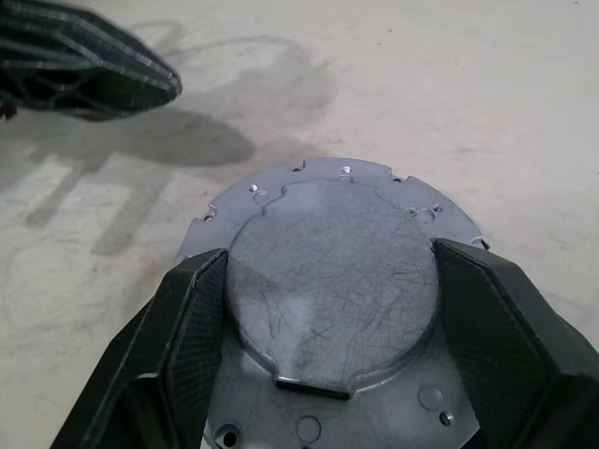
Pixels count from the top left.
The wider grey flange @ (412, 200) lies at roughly 0.119m from the camera.
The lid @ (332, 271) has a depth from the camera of 0.098m.
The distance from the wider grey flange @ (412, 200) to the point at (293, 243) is 0.043m.
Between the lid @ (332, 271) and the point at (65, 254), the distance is 0.121m.
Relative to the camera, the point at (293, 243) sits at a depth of 0.105m.
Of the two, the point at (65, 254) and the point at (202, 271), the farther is the point at (65, 254).
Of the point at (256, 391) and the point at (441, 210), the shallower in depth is the point at (256, 391).
